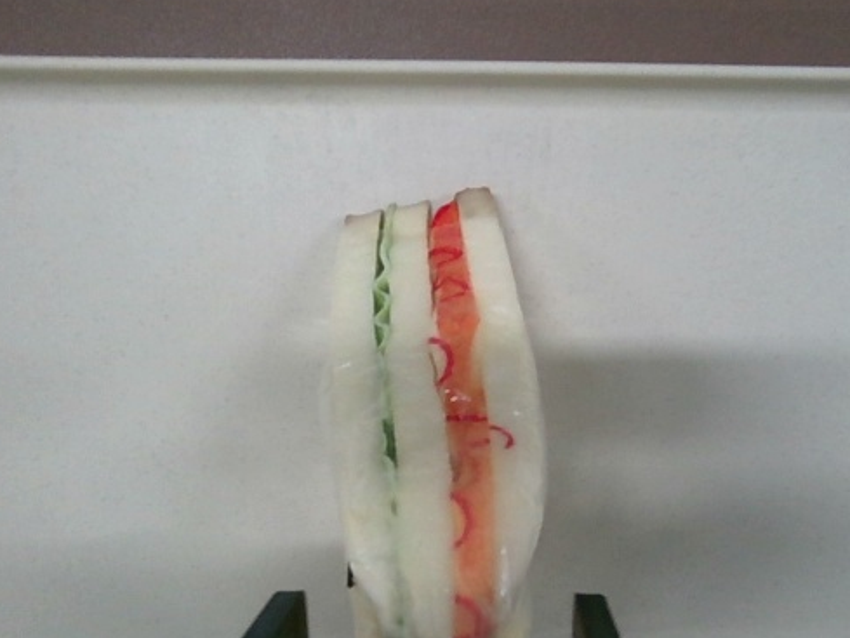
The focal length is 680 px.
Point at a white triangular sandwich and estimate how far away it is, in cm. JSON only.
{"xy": [435, 484], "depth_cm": 14.1}
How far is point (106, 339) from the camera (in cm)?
21.4
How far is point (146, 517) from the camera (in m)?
0.228
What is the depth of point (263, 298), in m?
0.213
